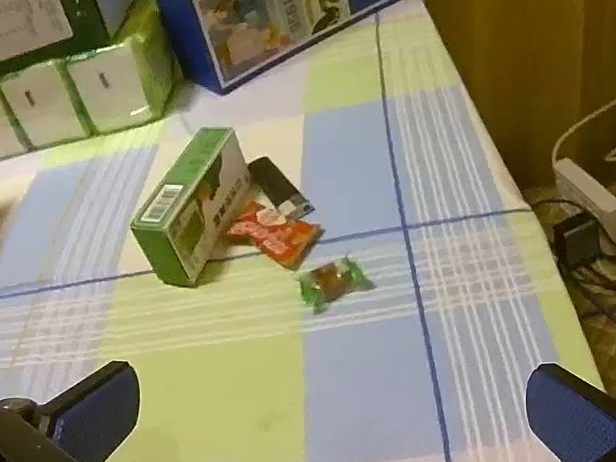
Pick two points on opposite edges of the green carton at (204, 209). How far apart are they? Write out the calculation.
Actual size ≈ 6.1 cm
Endpoints: (160, 182), (228, 224)
Apparent size = √((228 − 160)² + (224 − 182)²) = 80 px
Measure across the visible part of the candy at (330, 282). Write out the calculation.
Actual size ≈ 4.2 cm
Endpoints: (301, 297), (360, 269)
Apparent size = √((360 − 301)² + (297 − 269)²) = 65 px
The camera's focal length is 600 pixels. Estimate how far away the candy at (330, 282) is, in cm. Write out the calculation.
Distance from the camera = focal length × actual size / apparent size = 600 × 4.2 / 65 = 38.8 cm
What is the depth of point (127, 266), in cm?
45.1
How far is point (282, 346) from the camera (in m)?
0.37
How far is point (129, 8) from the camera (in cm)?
61.6
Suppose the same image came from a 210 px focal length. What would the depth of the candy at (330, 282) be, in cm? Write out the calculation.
Distance from the camera = focal length × actual size / apparent size = 210 × 4.2 / 65 = 13.6 cm
